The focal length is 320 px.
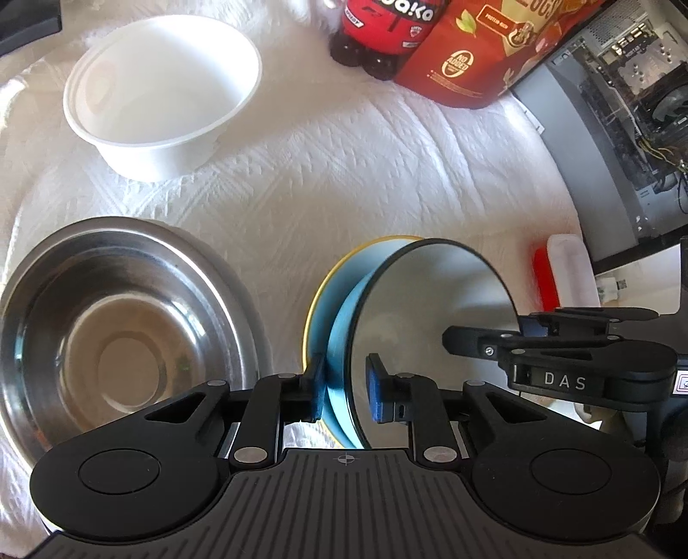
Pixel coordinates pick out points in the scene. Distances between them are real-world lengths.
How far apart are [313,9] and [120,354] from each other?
402 mm

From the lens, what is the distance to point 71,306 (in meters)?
0.153

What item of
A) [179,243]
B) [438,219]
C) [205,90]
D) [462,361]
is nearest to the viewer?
[179,243]

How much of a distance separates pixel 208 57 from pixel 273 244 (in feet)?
0.592

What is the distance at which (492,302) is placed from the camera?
0.621ft

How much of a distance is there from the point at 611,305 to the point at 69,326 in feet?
2.504

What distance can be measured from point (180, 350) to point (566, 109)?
1.891 feet

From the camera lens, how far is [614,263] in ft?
1.122

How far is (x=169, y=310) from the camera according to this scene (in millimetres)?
194

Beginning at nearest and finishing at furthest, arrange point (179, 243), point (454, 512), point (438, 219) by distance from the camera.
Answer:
1. point (454, 512)
2. point (179, 243)
3. point (438, 219)

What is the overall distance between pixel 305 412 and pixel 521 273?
342 mm

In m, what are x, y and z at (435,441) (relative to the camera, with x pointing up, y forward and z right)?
(-0.035, 0.066, 0.020)

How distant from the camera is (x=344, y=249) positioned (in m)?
0.265

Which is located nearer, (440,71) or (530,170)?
(440,71)

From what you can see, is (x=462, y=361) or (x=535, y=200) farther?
(x=535, y=200)

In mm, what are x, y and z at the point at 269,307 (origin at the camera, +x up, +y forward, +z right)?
(-16, 229, -54)

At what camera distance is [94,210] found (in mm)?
191

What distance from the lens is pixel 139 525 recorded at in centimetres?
3.5

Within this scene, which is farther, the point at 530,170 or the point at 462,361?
the point at 530,170

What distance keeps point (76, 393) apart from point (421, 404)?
21.2cm

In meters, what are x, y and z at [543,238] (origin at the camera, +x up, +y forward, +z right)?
(0.066, 0.390, 0.276)

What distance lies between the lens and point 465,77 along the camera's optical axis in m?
0.322

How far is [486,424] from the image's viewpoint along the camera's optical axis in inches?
2.80
